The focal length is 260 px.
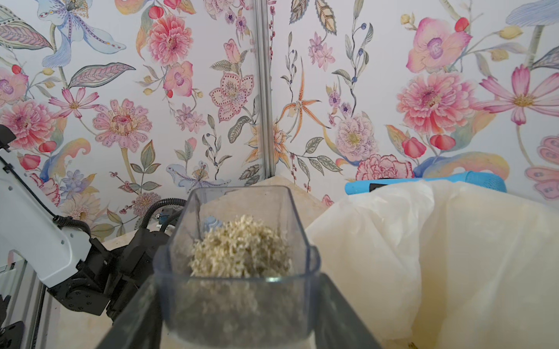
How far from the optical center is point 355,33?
22.87 inches

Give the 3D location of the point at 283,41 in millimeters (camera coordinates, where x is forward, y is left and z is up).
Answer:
(769, -8, 379)

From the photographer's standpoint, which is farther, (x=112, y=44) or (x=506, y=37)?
(x=112, y=44)

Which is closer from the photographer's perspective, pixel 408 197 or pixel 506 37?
pixel 408 197

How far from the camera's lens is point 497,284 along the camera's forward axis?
0.31 meters

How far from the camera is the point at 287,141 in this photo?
0.89 metres

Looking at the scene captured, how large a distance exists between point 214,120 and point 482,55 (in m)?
0.66

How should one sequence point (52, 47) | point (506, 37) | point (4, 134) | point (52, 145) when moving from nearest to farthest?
point (4, 134) → point (506, 37) → point (52, 47) → point (52, 145)

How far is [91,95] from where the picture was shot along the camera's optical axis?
0.60 meters

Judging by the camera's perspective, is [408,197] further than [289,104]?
No

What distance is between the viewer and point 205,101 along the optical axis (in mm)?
795

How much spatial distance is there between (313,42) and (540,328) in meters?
0.61

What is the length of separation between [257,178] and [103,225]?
0.55 meters

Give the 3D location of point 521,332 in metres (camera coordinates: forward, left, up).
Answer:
(0.294, -0.215, -0.132)

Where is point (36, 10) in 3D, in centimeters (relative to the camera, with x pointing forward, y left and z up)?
(48.0, 55.7, 34.9)

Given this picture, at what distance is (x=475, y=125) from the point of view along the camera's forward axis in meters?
0.47

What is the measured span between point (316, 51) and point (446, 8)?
295 millimetres

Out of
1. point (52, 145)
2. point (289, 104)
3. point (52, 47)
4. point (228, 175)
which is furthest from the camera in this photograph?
point (228, 175)

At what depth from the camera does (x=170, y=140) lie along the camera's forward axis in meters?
0.77

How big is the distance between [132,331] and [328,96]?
2.253 feet

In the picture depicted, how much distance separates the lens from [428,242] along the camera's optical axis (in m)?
0.32

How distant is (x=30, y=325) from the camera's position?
0.49 meters

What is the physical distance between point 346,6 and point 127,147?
66.6 cm
